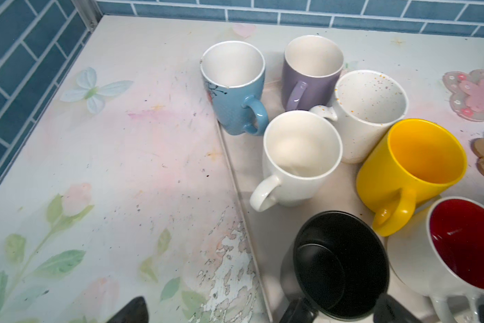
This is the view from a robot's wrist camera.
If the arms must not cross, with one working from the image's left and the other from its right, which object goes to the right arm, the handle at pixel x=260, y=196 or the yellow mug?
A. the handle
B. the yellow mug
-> B. the yellow mug
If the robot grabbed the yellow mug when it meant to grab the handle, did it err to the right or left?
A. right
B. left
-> A. right
